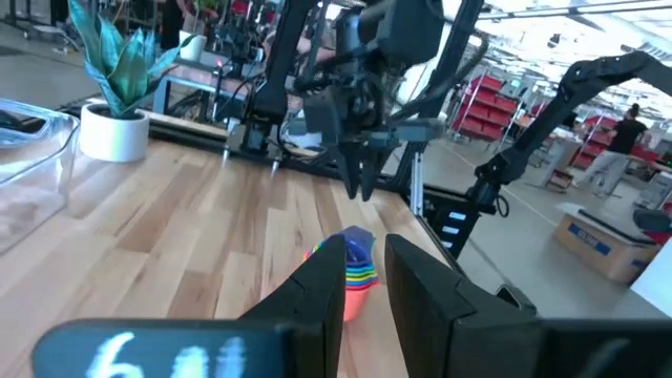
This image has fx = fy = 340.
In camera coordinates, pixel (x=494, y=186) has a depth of 35 in.
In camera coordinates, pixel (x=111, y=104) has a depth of 22 in.
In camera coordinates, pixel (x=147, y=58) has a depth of 21 in.
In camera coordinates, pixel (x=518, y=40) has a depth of 172 in.
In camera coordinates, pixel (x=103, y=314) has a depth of 12 in.
